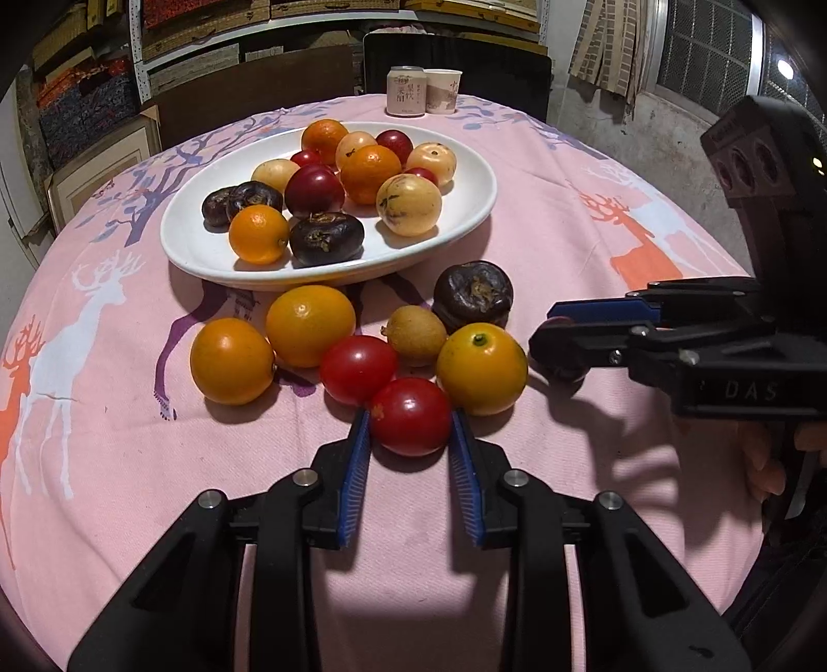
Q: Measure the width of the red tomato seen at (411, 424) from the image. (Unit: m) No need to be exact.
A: approx. 0.03 m
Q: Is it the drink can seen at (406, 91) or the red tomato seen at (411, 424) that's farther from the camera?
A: the drink can
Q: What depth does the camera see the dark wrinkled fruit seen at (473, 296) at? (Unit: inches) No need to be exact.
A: approx. 6 in
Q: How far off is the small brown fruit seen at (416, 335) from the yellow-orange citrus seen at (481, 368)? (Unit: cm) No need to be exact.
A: approx. 3 cm
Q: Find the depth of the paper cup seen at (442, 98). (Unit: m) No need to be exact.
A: approx. 0.43 m
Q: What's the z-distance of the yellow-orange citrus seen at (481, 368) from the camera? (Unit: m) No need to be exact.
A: approx. 0.11 m
